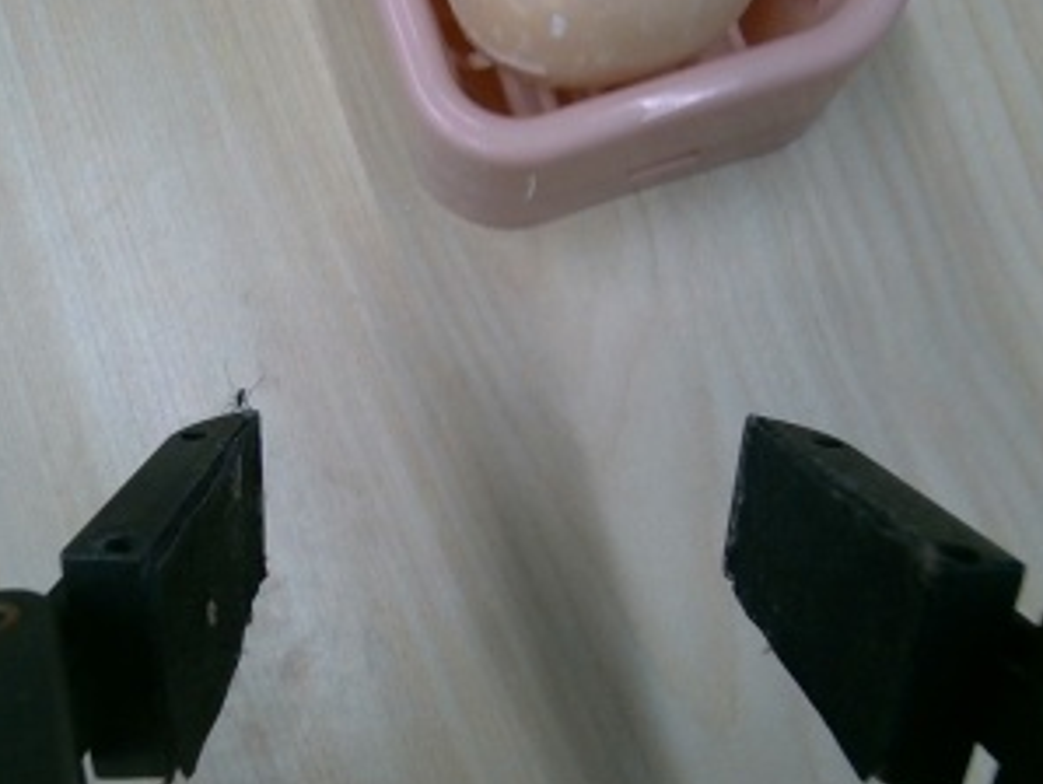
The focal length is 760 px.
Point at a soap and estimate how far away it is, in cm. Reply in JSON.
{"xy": [593, 26], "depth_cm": 11.7}
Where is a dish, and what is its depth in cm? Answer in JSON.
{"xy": [593, 152], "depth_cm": 12.5}
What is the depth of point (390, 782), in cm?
15.5
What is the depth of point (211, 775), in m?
0.16
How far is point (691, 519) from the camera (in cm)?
15.2
